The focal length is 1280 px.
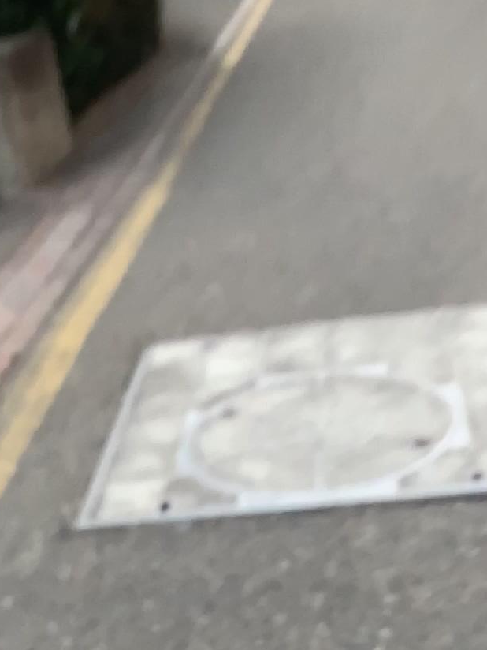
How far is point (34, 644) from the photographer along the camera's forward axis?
2443 millimetres

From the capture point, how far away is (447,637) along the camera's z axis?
7.43ft

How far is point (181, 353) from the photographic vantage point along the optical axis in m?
3.68

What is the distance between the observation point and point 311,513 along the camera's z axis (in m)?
2.74

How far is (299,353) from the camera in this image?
3544 mm

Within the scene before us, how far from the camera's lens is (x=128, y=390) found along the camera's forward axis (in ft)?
11.5

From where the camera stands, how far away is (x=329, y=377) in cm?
336

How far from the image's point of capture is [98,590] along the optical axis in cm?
259
